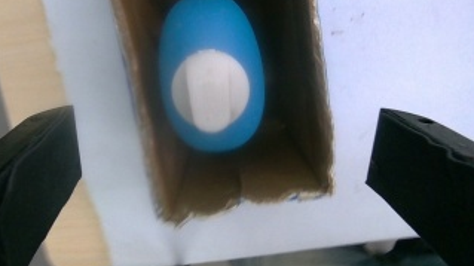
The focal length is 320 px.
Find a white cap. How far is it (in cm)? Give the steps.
Location: (210, 80)
Edges: (183, 116), (237, 63)
Size in pixels = sqrt((237 - 183)**2 + (116 - 63)**2) = 76 px
Physical size ~ 3.1 cm
Depth = focal length * physical size / size in pixels = 320 * 3.1 / 76 = 13.1 cm
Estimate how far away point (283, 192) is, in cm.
17.2
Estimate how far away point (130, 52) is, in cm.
16.9
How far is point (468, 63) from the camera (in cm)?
30.2
